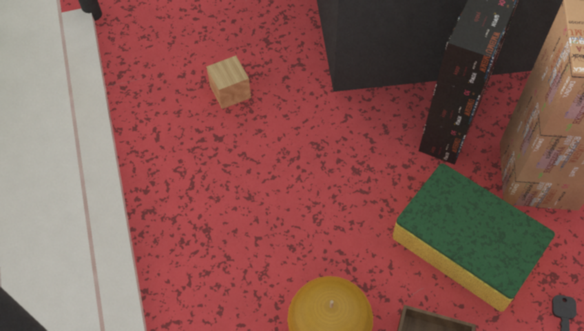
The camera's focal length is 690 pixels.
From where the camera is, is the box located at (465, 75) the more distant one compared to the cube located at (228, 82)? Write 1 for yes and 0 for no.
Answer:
0
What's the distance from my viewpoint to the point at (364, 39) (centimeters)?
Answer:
64.5 cm, roughly.
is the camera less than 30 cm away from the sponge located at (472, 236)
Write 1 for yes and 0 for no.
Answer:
0
